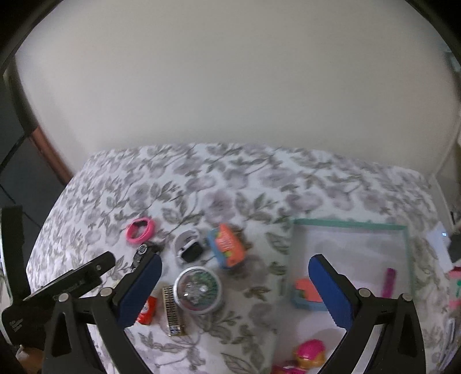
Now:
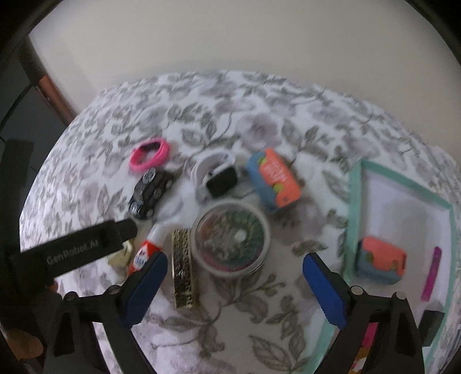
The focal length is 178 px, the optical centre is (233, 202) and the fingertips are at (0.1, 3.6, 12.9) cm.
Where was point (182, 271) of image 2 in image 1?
[171, 312]
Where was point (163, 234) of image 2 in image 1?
[157, 289]
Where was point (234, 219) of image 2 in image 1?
[199, 278]
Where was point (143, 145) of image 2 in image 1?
[135, 222]
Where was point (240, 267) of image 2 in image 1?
[205, 308]
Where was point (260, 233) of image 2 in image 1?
[216, 287]
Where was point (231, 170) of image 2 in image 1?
[197, 244]
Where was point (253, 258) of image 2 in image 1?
[213, 302]
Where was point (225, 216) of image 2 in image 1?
[194, 277]
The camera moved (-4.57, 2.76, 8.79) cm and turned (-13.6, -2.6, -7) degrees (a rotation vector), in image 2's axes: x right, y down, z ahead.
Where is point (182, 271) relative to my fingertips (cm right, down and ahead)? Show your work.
Same point in image 1: (171, 312)
Lens distortion: too large to triangulate
Depth by eye ≈ 15.6 cm
Right of the camera ≈ -4.9 cm
Down from the camera ≈ 6.6 cm
From the fingertips = (right, down, depth) - fingertips = (-4.9, 6.6, 15.6) - (0.1, 3.6, 12.9) = (-5.0, 3.0, 2.7) cm
Between the fingers? no
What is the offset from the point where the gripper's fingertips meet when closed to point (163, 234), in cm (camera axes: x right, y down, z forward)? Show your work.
Same point in image 1: (157, 289)
Lens distortion: too large to triangulate
Depth by eye ≈ 17.8 cm
Right of the camera ≈ -7.5 cm
Down from the camera ≈ 3.4 cm
From the fingertips = (right, down, depth) - fingertips = (-7.5, 3.4, 17.8) - (0.1, 3.6, 12.9) = (-7.6, -0.2, 4.9) cm
Between the fingers? no
